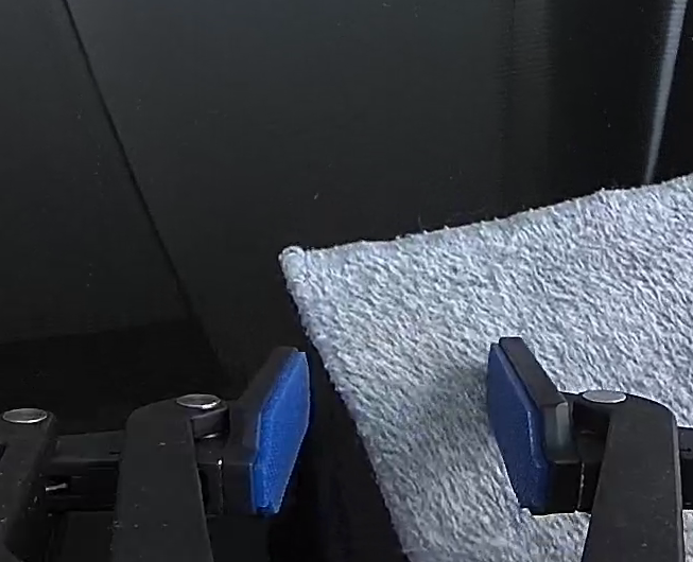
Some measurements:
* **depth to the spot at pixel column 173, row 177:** 8.7 inches
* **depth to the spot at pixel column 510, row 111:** 8.7 inches
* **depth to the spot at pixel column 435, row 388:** 6.7 inches
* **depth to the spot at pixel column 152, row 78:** 9.9 inches
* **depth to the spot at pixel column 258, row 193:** 8.4 inches
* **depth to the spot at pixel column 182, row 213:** 8.4 inches
